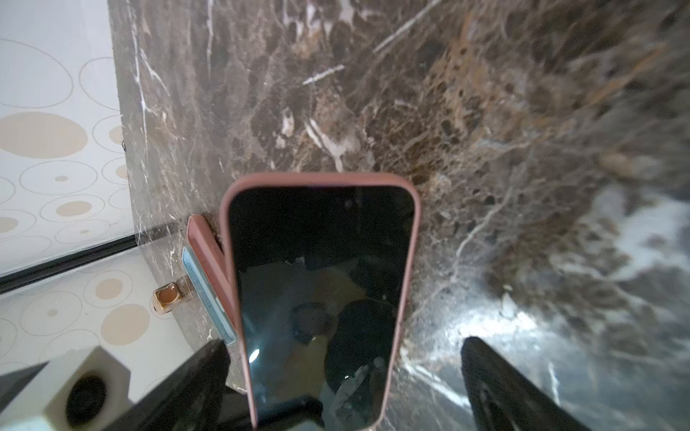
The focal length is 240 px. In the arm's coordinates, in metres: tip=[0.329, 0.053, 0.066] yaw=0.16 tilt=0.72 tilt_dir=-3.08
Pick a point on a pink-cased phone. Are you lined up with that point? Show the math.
Pink-cased phone: at (257, 180)
Spot straight below the gripper: (370, 320)
Gap right in the picture ≈ -0.026 m
Gap up in the picture ≈ 0.062 m
Picture right, in the arm's axes = (cos(yaw), sin(yaw)) = (cos(0.16), sin(0.16)) = (0.987, 0.159)
Picture up, in the arm's axes = (-sin(yaw), cos(yaw)) = (-0.159, 0.987)
Move = gap right × picture right + gap up × picture up = -0.026 × (0.987, 0.159) + 0.062 × (-0.159, 0.987) = (-0.036, 0.057) m
New position = tip + move = (0.329, 0.053) + (-0.036, 0.057) = (0.293, 0.110) m
Distance to move = √((-0.036)² + 0.057²) = 0.067 m
Lined up (within 0.02 m)? 0.067 ≥ 0.02, so no
